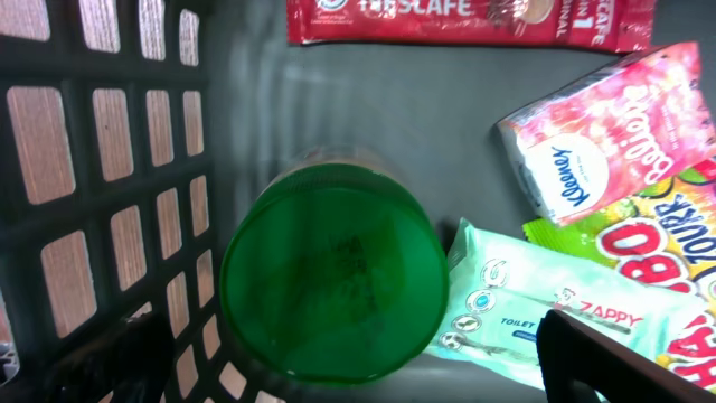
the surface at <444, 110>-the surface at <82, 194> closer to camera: surface at <82, 194>
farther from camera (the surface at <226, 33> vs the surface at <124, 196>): surface at <226, 33>
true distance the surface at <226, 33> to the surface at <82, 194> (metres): 0.095
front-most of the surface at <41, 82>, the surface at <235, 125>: surface at <41, 82>
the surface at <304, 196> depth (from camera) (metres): 0.095
